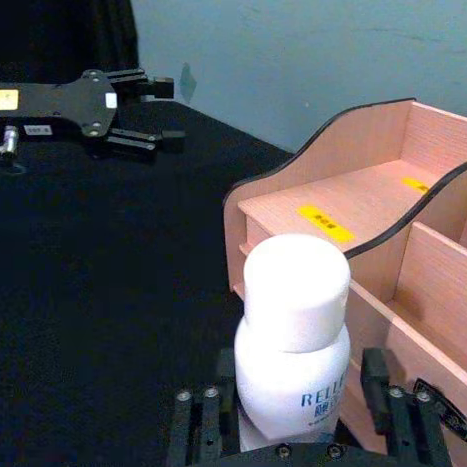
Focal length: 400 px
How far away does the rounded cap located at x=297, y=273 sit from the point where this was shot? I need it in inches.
~4.9 inches
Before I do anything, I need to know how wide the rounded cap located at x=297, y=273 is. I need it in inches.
~1.3 inches
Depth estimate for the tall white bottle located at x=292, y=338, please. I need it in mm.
~125 millimetres
